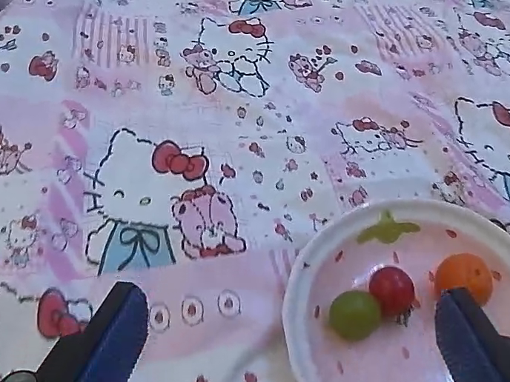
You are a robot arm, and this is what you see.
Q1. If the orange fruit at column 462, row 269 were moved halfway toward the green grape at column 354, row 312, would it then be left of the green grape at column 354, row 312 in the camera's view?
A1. No.

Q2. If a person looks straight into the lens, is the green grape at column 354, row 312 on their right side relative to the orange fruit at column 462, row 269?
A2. Yes.

